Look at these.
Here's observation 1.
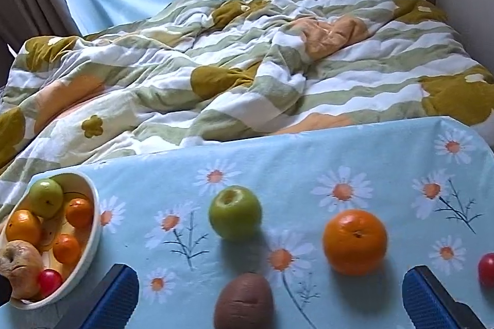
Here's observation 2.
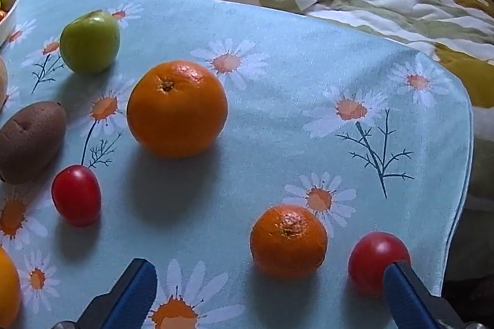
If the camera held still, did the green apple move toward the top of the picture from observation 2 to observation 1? no
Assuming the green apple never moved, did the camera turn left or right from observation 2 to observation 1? left
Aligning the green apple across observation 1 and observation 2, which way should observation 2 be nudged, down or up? down
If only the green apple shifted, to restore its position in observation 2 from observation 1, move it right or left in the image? left
